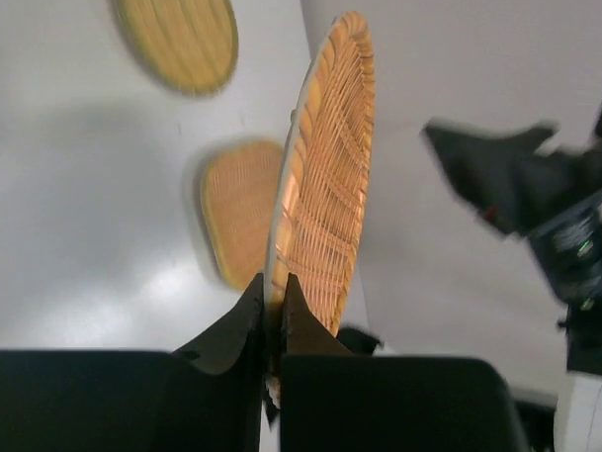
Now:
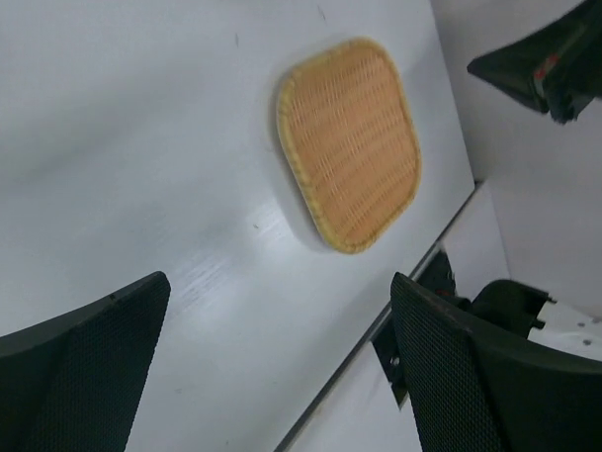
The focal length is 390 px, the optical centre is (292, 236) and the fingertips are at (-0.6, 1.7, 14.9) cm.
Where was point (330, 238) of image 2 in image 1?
[228, 278]
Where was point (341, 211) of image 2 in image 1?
[238, 260]
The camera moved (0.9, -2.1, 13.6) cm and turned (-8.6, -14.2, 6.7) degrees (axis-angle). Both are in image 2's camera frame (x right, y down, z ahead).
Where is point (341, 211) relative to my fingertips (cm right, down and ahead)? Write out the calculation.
In image 1: (238, 260)
Lens distortion: small
Corrected for the turn = (238, 260) rotated by (8.6, 14.2, -6.7) degrees = (335, 202)
Parallax in y = 202 − 211 = -9 px, too small to triangulate
Estimated depth ≈ 40.5 cm
Right of the camera = (x − centre x) × depth ÷ focal length = (341 − 292) × 40.5 ÷ 390 = 5.1 cm
Down from the camera = (y − centre y) × depth ÷ focal length = (211 − 236) × 40.5 ÷ 390 = -2.6 cm
From the fingertips = (right, down, depth) − fingertips = (5.1, -2.6, 40.5) − (-0.6, 1.7, 14.9) = (5.7, -4.3, 25.6) cm
Between the fingers? no
